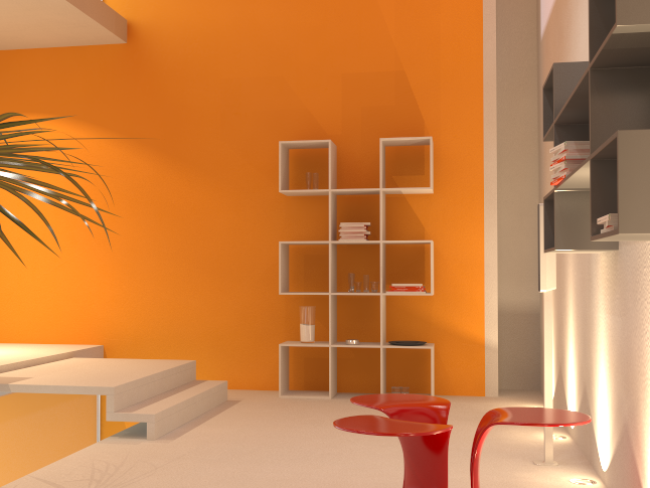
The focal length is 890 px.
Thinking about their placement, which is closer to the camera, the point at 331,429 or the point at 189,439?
the point at 189,439

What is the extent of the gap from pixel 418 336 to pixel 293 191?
1.53 meters

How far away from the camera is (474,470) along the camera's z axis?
3.20 meters

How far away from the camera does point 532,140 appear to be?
299 inches

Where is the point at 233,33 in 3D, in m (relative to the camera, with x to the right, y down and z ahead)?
(-0.77, -1.77, 7.48)

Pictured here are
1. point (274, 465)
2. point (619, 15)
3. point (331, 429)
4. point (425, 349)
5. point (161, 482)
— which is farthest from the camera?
point (425, 349)

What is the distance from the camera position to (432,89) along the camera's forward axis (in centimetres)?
722

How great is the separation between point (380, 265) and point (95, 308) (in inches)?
100

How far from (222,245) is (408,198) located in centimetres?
158

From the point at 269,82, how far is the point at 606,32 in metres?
4.87

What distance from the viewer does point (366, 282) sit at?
6.93 meters

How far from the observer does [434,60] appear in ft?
23.7

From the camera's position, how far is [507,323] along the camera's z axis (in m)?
7.57

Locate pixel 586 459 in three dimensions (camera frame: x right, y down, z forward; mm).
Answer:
(1347, 1114, 4697)

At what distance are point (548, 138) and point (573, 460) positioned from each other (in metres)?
1.69

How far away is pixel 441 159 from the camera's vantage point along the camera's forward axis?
7.19m

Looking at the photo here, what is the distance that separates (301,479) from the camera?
4149 millimetres

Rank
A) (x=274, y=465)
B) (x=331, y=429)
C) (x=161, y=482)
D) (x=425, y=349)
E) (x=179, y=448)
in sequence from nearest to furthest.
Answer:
(x=161, y=482)
(x=274, y=465)
(x=179, y=448)
(x=331, y=429)
(x=425, y=349)

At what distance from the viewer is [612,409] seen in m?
3.93

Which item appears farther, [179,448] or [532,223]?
[532,223]

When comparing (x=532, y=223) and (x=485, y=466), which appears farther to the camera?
(x=532, y=223)

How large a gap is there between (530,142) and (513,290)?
125 centimetres

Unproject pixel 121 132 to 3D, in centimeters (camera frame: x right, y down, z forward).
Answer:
(-175, -96, 760)
